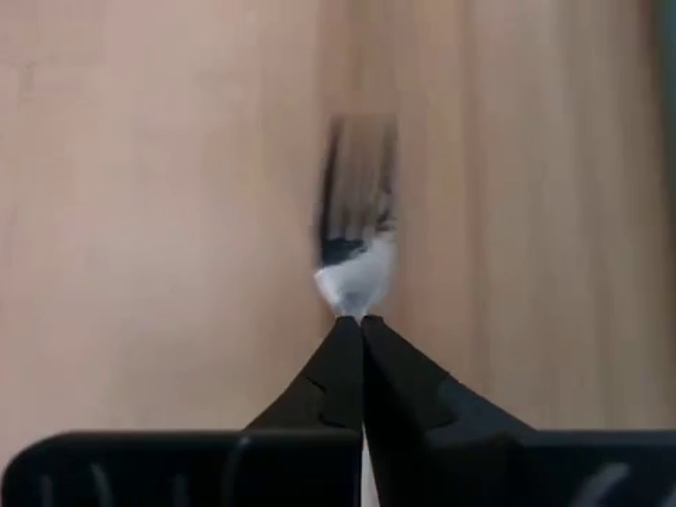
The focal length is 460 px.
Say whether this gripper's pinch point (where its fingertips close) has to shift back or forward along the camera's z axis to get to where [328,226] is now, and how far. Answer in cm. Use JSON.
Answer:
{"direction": "forward", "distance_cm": 3.1}

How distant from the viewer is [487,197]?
149 mm

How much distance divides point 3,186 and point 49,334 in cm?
4.7

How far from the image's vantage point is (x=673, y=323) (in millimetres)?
149

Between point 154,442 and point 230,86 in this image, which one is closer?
point 154,442

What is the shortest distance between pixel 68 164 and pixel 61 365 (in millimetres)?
60

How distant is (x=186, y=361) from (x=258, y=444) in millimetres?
107

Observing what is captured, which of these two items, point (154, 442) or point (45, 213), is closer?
point (154, 442)

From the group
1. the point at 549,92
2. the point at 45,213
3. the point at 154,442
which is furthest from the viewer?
the point at 549,92

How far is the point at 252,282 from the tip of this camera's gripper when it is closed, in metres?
0.044

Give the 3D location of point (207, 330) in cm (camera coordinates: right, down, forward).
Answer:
(-3.9, 2.3, 13.5)

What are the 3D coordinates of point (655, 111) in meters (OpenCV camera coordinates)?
(0.104, -0.047, 0.154)

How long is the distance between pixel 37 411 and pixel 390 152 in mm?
131

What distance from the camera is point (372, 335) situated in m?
0.095

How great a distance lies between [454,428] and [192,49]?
0.136m

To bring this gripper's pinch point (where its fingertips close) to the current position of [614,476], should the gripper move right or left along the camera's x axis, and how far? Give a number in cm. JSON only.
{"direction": "right", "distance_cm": 1.6}

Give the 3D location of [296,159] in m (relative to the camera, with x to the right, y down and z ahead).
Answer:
(-0.013, -0.029, 0.143)

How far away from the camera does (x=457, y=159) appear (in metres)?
0.149

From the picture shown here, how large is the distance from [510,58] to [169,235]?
12.5 cm

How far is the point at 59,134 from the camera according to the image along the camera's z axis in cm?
13.7

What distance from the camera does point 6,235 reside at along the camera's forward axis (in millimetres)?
132

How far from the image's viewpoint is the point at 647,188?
6.09 inches

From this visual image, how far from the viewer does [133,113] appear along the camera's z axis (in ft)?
0.458

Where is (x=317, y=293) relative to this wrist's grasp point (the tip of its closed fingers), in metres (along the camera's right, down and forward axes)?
(-0.012, -0.007, 0.030)

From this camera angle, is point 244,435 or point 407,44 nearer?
point 244,435

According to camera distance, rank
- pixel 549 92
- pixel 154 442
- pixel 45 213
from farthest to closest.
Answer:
pixel 549 92
pixel 45 213
pixel 154 442

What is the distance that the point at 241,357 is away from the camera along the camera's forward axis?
0.444ft
